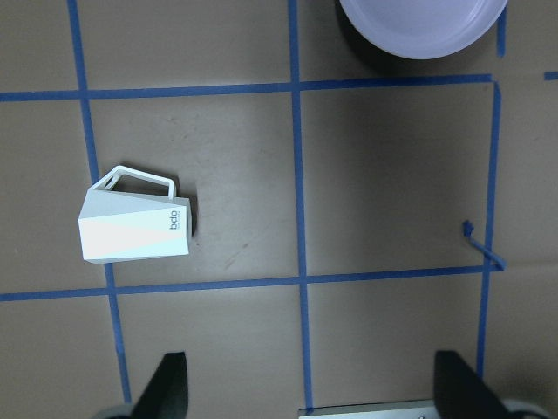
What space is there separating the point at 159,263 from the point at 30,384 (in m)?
0.244

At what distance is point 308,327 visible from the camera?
0.536 meters

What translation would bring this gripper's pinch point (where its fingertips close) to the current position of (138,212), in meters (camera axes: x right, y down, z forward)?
(-0.164, -0.056, 0.267)

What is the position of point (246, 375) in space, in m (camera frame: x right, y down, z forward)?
(-0.047, 0.222, 0.546)

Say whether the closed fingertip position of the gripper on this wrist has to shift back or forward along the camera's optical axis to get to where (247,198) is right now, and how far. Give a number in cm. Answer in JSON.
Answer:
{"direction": "forward", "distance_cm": 33.5}

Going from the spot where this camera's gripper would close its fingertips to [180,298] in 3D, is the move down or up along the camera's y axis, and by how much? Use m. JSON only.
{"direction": "down", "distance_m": 0.054}

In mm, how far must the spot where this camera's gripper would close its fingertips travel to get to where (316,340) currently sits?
399

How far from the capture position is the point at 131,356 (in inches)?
20.88

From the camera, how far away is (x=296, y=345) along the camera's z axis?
54.1 centimetres

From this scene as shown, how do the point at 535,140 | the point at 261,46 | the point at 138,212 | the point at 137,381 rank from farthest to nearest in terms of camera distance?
the point at 137,381, the point at 535,140, the point at 261,46, the point at 138,212

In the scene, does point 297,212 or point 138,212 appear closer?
point 138,212

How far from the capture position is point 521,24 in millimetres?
468

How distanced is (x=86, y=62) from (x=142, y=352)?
0.362 metres

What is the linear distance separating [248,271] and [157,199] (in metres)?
0.148

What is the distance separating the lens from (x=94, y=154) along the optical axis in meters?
0.474

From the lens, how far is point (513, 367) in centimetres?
56.6

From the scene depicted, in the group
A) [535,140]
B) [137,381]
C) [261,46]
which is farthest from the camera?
[137,381]

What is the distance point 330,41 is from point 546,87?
0.267 metres

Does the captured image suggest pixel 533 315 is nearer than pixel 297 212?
No

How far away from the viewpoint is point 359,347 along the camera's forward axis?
1.793 feet

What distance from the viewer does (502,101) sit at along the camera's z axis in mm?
486

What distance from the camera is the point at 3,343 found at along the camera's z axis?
51.6 centimetres

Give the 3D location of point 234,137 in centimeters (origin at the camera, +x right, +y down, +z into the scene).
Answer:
(-5.5, -8.7, 47.8)

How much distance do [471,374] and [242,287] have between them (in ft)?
1.350

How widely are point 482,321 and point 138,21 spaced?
0.570 meters

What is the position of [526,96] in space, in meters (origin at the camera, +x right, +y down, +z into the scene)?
(0.295, -0.138, 0.486)

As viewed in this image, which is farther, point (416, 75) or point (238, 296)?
point (238, 296)
